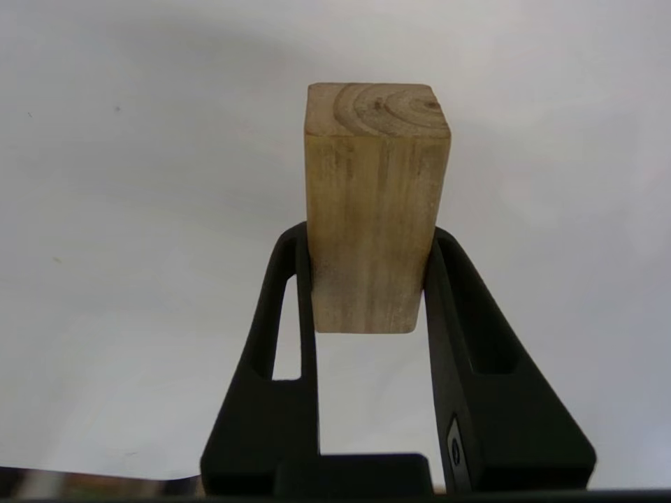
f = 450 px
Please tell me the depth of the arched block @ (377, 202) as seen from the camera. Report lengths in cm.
It's 9.7 centimeters away.
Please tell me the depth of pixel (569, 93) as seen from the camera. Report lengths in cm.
It's 20.8 centimeters away.
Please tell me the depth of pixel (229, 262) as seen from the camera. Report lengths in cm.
It's 22.8 centimeters away.
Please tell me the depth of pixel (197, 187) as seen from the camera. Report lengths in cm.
It's 20.6 centimeters away.
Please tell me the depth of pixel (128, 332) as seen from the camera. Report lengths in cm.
It's 24.2 centimeters away.
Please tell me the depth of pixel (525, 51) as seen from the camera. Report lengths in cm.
It's 19.5 centimeters away.
